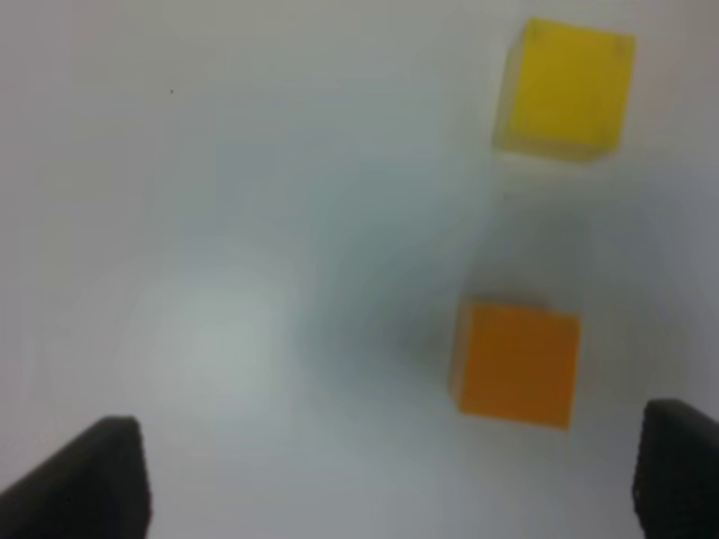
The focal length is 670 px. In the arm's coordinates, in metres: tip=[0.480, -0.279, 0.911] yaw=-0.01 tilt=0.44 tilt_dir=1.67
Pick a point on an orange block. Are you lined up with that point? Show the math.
Orange block: pixel (515, 353)
Going straight down, the gripper lands at: (385, 363)
Gap right in the picture ≈ 0.047 m
Gap up in the picture ≈ 0.006 m
Picture right, in the arm's axes = (cos(yaw), sin(yaw)) = (cos(-0.01), sin(-0.01)) = (1.000, -0.010)
Picture up, in the arm's axes = (-sin(yaw), cos(yaw)) = (0.010, 1.000)
Move = gap right · picture right + gap up · picture up = 0.047 · (1.000, -0.010) + 0.006 · (0.010, 1.000) = (0.047, 0.006) m
Target = tip + move = (0.480, -0.279) + (0.047, 0.006) = (0.527, -0.273) m
Distance to move = √(0.047² + 0.006²) = 0.047 m
Lined up (within 0.02 m)? 0.047 ≥ 0.02, so no
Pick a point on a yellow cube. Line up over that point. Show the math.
Yellow cube: pixel (567, 73)
Going straight down, the gripper lands at: (385, 363)
Gap right in the picture ≈ 0.067 m
Gap up in the picture ≈ 0.110 m
Picture right, in the arm's axes = (cos(yaw), sin(yaw)) = (cos(-0.01), sin(-0.01)) = (1.000, -0.010)
Picture up, in the arm's axes = (-sin(yaw), cos(yaw)) = (0.010, 1.000)
Move = gap right · picture right + gap up · picture up = 0.067 · (1.000, -0.010) + 0.110 · (0.010, 1.000) = (0.068, 0.109) m
Target = tip + move = (0.480, -0.279) + (0.068, 0.109) = (0.548, -0.170) m
Distance to move = √(0.068² + 0.109²) = 0.128 m
Lined up before moving (within 0.02 m)? 0.128 ≥ 0.02, so no
